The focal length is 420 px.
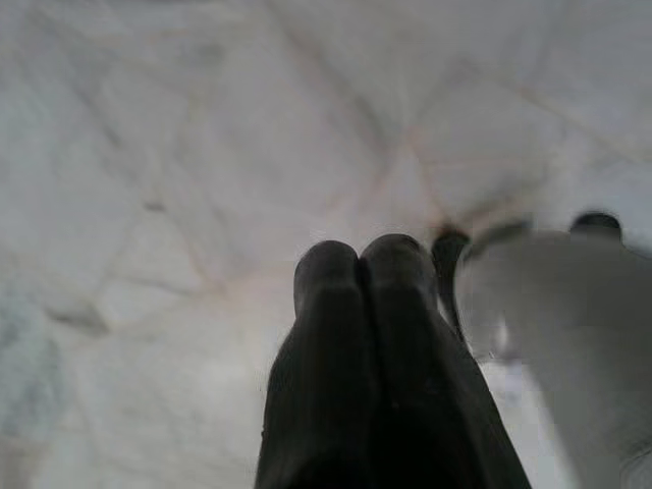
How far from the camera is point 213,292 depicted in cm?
65.3

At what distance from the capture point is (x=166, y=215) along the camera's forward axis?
0.65 m

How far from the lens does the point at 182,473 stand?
0.70 m

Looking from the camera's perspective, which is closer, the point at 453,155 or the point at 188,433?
the point at 453,155

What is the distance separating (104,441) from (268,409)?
84.1cm

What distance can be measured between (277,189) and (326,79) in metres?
0.17

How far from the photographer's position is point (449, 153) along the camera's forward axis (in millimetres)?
584

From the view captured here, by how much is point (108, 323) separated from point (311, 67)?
1.732 feet

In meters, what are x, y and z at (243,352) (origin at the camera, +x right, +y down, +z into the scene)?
(-0.135, 0.171, 0.656)

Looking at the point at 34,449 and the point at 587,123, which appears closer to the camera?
the point at 587,123

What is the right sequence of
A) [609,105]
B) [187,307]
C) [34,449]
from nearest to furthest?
1. [609,105]
2. [187,307]
3. [34,449]

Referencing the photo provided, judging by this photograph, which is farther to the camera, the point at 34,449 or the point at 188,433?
the point at 34,449

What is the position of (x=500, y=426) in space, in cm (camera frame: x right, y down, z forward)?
(2.9, 3.0, 6.9)

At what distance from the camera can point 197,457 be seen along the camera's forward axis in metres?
0.69

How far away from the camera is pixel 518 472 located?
0.07 meters

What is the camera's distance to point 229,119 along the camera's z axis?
24.43 inches

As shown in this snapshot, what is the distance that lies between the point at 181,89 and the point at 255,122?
129 millimetres

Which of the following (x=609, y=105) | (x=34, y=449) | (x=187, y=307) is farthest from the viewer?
(x=34, y=449)

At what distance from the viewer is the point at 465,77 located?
571mm

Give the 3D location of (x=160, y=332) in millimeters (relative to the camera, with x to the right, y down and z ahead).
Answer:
(-276, 143, 673)

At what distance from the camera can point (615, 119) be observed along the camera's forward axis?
0.56m

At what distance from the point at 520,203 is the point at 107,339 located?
690 millimetres

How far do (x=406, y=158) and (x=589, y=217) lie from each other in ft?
0.80
